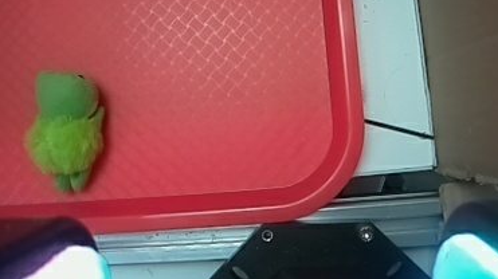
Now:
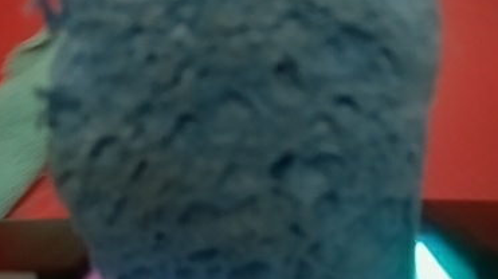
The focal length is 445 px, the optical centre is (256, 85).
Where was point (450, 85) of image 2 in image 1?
out of view
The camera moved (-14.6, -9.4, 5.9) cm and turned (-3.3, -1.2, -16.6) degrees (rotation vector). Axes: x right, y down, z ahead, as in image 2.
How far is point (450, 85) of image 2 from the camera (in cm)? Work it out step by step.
In image 1: out of view, so can't triangulate
Depth by eye: about 23.0 cm
